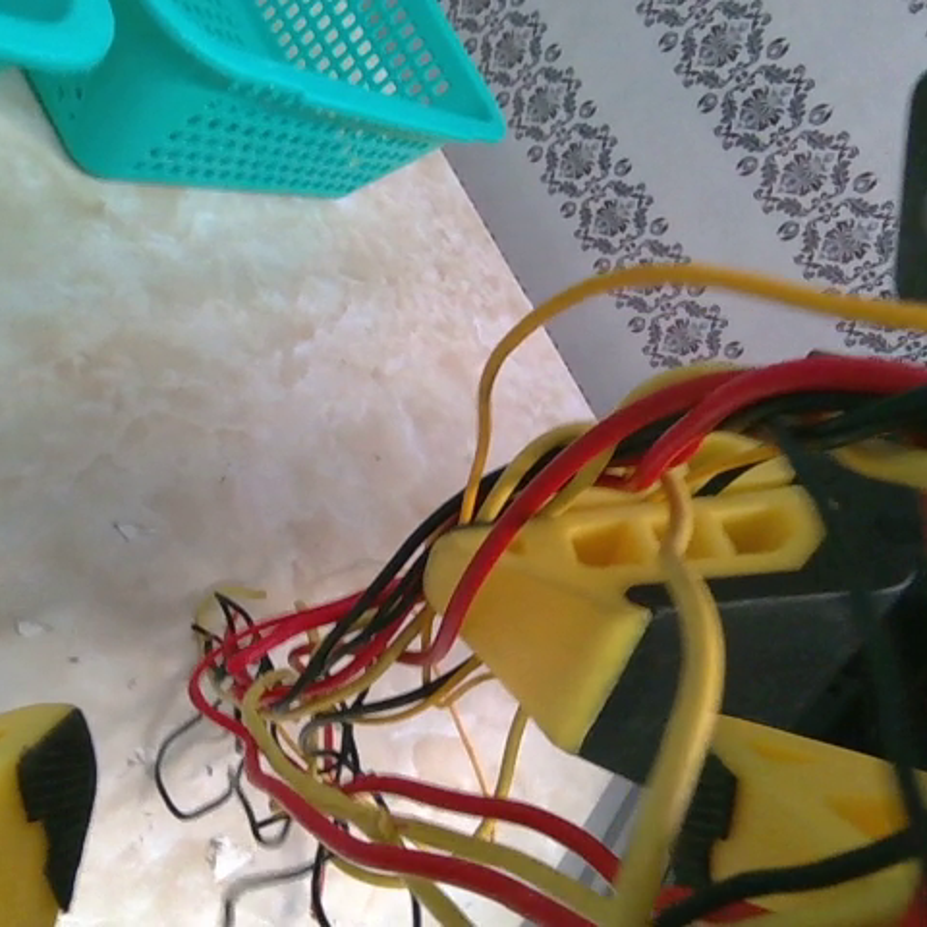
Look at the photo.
For the teal basket at x=308, y=97, what's the left/right correction for the gripper? I need it in cm.
2.6cm left
Measured only along the gripper's pointing direction, how far away from the fingertips is the teal basket at x=308, y=97? I need it in cm.
25.4cm
